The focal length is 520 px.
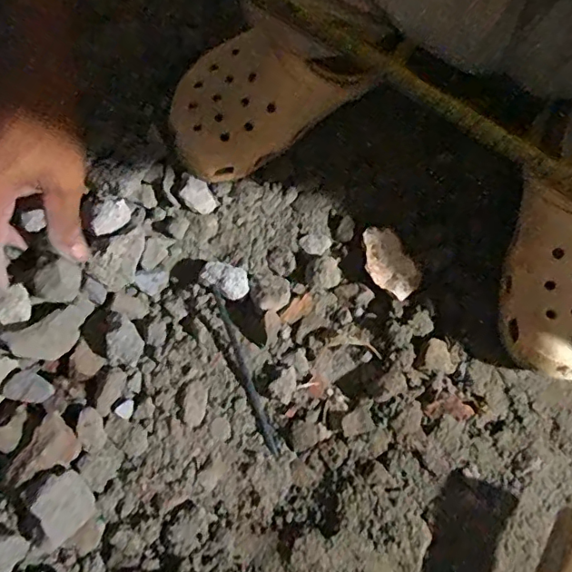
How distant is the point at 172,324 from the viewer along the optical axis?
43.8 centimetres

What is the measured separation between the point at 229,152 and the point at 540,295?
0.27m

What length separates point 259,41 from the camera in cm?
45.7

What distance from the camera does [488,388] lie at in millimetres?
411

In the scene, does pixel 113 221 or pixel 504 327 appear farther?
pixel 113 221

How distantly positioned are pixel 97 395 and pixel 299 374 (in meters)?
0.16

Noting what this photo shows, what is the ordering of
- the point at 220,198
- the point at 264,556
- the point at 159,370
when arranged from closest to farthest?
the point at 264,556 < the point at 159,370 < the point at 220,198

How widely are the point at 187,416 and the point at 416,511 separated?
185 mm

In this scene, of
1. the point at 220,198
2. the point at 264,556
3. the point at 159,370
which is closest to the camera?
the point at 264,556

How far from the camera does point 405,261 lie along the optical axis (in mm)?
439

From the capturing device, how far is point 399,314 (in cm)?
42.9

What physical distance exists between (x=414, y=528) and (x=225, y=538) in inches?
5.43

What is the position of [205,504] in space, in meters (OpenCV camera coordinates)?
(-0.060, 0.163, 0.390)

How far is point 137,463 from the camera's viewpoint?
400 mm

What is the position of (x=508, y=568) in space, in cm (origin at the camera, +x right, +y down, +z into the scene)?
(16.0, 20.3, 37.6)

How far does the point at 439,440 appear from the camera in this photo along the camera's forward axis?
0.40m

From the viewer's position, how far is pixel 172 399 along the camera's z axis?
0.41 m

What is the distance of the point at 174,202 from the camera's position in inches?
18.18

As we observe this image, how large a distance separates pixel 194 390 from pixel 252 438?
58mm

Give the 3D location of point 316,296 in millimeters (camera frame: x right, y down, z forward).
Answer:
(26, 9, 442)

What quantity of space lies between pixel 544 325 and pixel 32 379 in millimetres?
383

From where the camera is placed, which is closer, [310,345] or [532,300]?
[532,300]

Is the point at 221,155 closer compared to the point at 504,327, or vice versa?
the point at 504,327
